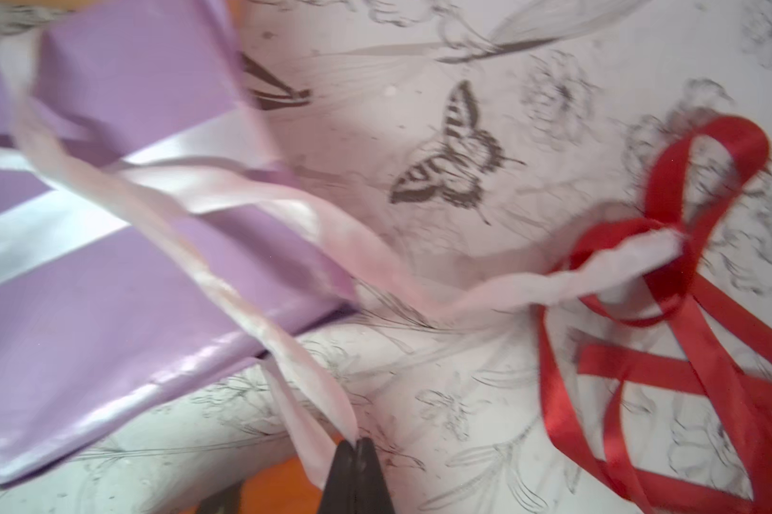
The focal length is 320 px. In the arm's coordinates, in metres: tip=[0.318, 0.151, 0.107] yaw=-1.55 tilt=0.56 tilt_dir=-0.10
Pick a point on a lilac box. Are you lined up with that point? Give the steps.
Lilac box: pixel (96, 336)
Going straight down, the gripper lands at: (342, 381)
Error right in the image ≈ -0.088 m
Error up in the image ≈ 0.032 m
Image right, in the arm's axes = (cos(yaw), sin(yaw)) = (cos(-1.55), sin(-1.55)) = (0.021, -1.000)
Image up, in the arm's axes = (-sin(yaw), cos(yaw)) = (1.000, 0.021)
Move = error right · image right + error up · image up = -0.088 · (0.021, -1.000) + 0.032 · (1.000, 0.021) = (0.030, 0.089) m
Goal = tip + move = (0.318, 0.151) + (0.030, 0.089) = (0.348, 0.240) m
Distance to move = √(0.030² + 0.089²) = 0.094 m
Lined up (within 0.02 m)? 0.094 ≥ 0.02, so no
